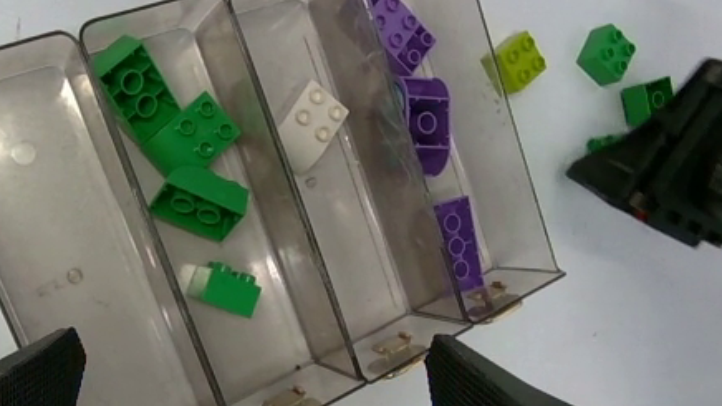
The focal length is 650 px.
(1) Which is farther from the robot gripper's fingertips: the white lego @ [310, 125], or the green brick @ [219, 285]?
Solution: the white lego
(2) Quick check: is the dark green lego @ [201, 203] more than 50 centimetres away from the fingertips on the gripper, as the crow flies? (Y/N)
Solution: N
